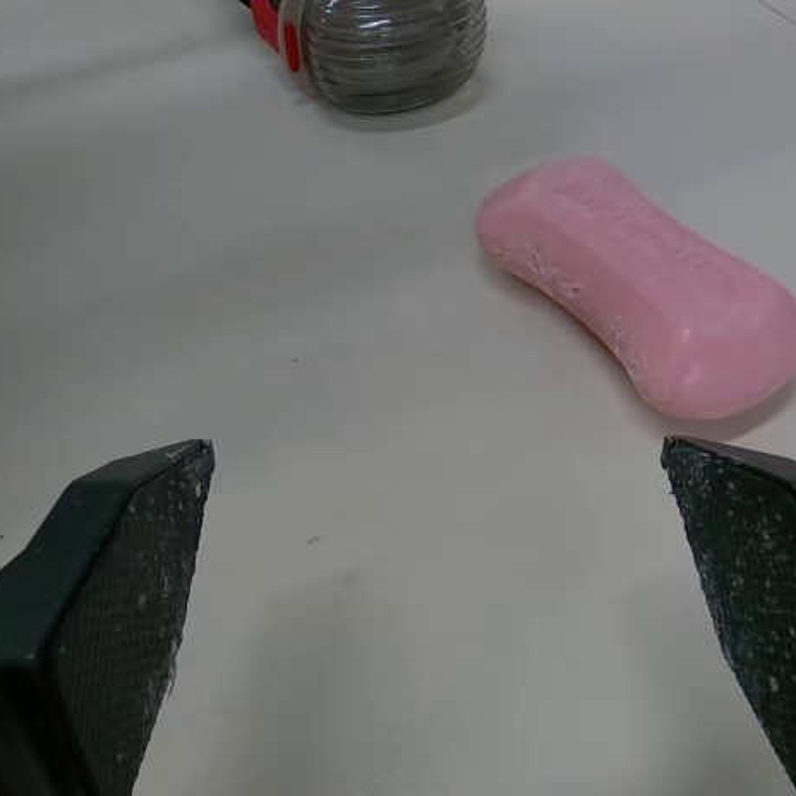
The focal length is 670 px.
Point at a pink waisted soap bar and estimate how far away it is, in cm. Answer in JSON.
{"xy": [707, 335], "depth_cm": 14.2}
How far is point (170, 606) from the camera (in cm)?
8.5
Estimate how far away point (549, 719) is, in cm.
11.7
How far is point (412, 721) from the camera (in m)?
0.120
